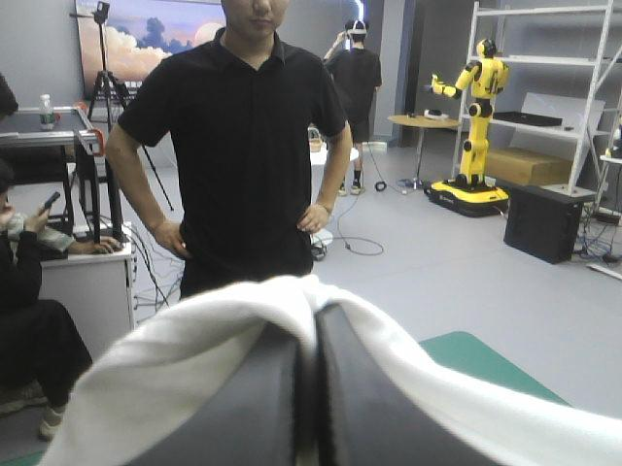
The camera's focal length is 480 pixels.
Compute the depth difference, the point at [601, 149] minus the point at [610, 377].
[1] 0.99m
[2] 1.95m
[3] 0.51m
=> [2]
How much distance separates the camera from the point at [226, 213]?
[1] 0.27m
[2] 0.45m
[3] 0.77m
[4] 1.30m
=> [4]
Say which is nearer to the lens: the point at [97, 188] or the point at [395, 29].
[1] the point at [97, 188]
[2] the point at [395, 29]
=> [1]
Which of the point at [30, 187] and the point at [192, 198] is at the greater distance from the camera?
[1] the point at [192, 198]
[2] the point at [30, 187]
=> [2]
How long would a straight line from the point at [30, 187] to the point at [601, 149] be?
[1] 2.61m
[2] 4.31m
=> [2]
